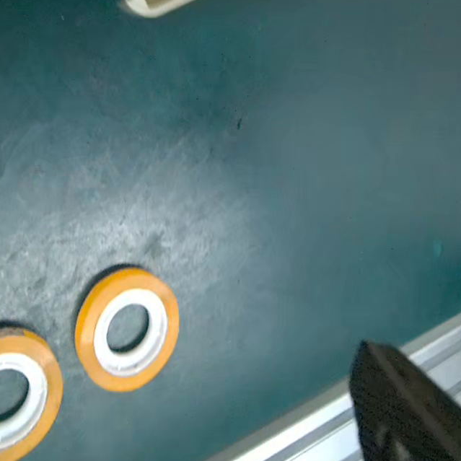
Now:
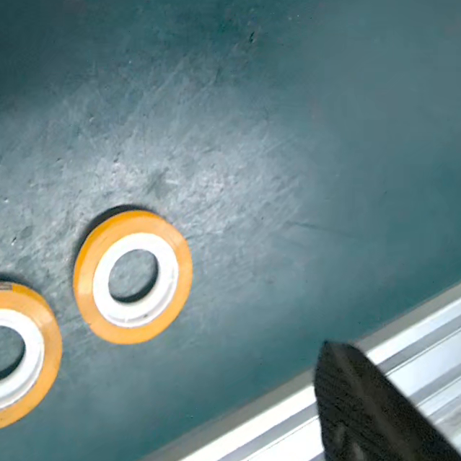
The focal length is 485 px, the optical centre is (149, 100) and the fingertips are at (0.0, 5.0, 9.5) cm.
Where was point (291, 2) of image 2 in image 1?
[271, 97]
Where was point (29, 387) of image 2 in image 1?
[29, 429]
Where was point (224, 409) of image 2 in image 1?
[195, 458]
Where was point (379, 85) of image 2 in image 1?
[337, 170]
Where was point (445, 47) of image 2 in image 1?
[389, 142]
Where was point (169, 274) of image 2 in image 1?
[158, 328]
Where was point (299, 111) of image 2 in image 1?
[272, 189]
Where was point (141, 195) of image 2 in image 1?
[139, 254]
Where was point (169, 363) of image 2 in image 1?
[151, 412]
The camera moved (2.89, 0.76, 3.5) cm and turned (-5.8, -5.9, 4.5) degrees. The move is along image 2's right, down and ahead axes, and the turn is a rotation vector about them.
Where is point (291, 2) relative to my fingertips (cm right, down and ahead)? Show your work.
Match in image 1: (271, 97)
Lens distortion: small
With the camera's turn undone = (271, 97) rotated by (5.8, 5.9, -4.5) degrees = (324, 35)
Shift in x = 324 - 291 = 33 px
Pixels from centre = 324 - 149 = 175 px
Depth = (focal length × move right - pixels from centre × move ahead) / shift = (485 × 2.89 - 175 × 3.5) / 33 = (1401.65 - 612.5) / 33 = 789.15 / 33 = 23.9 cm
Right of the camera ≈ 7.0 cm
Down from the camera ≈ -4.5 cm
Offset = (right, down, depth) - fingertips = (7.0, -4.5, 23.9) - (0.0, 5.0, 9.5) = (7.0, -9.5, 14.4) cm
Is that point where the fingertips would close? no
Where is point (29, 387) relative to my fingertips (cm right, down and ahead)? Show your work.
Match in image 1: (29, 429)
Lens distortion: small
With the camera's turn undone = (29, 429) rotated by (5.8, 5.9, -4.5) degrees = (109, 363)
Shift in x = 109 - 29 = 80 px
Pixels from centre = 109 - 149 = -40 px
Depth = (focal length × move right - pixels from centre × move ahead) / shift = (485 × 2.89 - (-40) × 3.5) / 80 = (1401.65 - (-140)) / 80 = 1541.65 / 80 = 19.3 cm
Right of the camera ≈ -4.8 cm
Down from the camera ≈ 10.7 cm
Offset = (right, down, depth) - fingertips = (-4.8, 10.7, 19.3) - (0.0, 5.0, 9.5) = (-4.8, 5.7, 9.8) cm
Is that point where the fingertips would close? no
